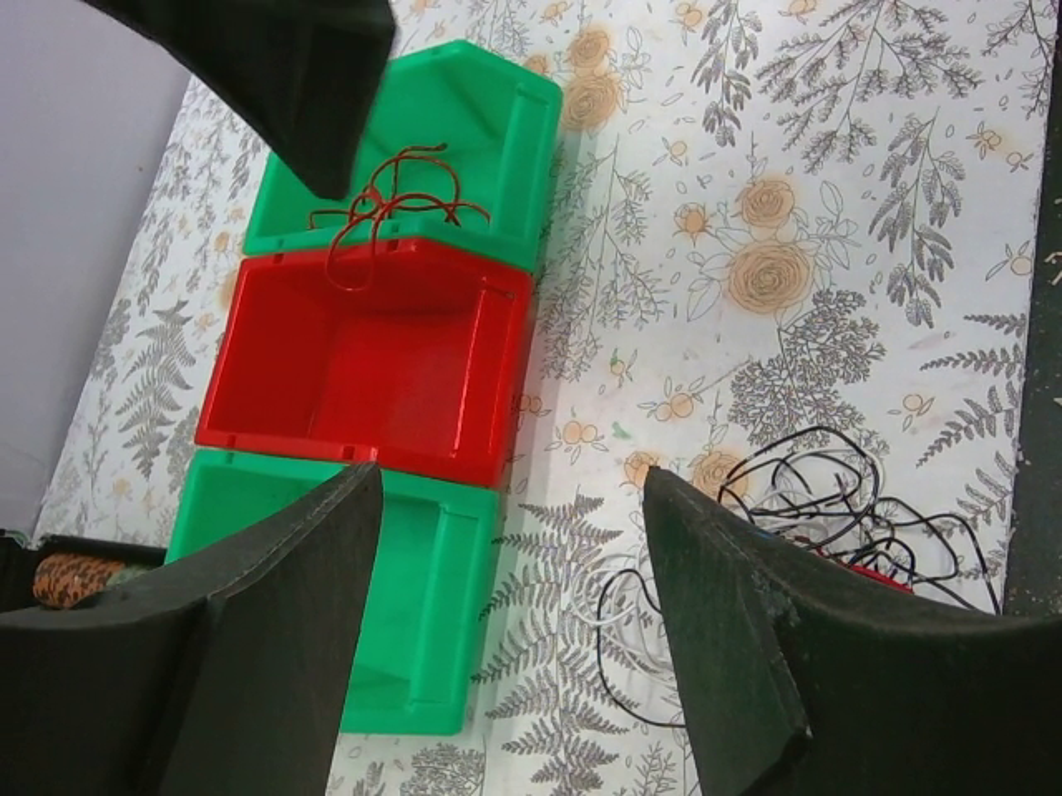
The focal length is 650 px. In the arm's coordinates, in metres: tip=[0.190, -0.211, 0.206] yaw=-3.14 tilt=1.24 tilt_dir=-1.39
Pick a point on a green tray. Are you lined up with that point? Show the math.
Green tray: at (433, 571)
Where the gripper would land if lowered vertically: (699, 553)
Error right in the image ≈ -0.121 m
Error up in the image ≈ -0.008 m
Image right, in the arm's axes = (cos(yaw), sin(yaw)) = (cos(-3.14), sin(-3.14)) = (-1.000, -0.002)
Image up, in the arm's axes = (-sin(yaw), cos(yaw)) = (0.002, -1.000)
Move = error right · image right + error up · image up = -0.121 · (-1.000, -0.002) + (-0.008) · (0.002, -1.000) = (0.121, 0.008) m
Goal = tip + move = (0.190, -0.211) + (0.121, 0.008) = (0.311, -0.203) m
Length of the move = √(0.121² + 0.008²) = 0.121 m
Lined up (within 0.02 m)? 0.121 ≥ 0.02, so no
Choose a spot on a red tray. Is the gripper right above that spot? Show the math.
Red tray: at (389, 357)
Where the gripper would land if lowered vertically: (699, 553)
Error right in the image ≈ -0.192 m
Error up in the image ≈ 0.133 m
Image right, in the arm's axes = (cos(yaw), sin(yaw)) = (cos(-3.14), sin(-3.14)) = (-1.000, -0.002)
Image up, in the arm's axes = (-sin(yaw), cos(yaw)) = (0.002, -1.000)
Move = error right · image right + error up · image up = -0.192 · (-1.000, -0.002) + 0.133 · (0.002, -1.000) = (0.192, -0.133) m
Goal = tip + move = (0.190, -0.211) + (0.192, -0.133) = (0.382, -0.344) m
Length of the move = √(0.192² + (-0.133)²) = 0.234 m
Lined up (within 0.02 m)? 0.234 ≥ 0.02, so no
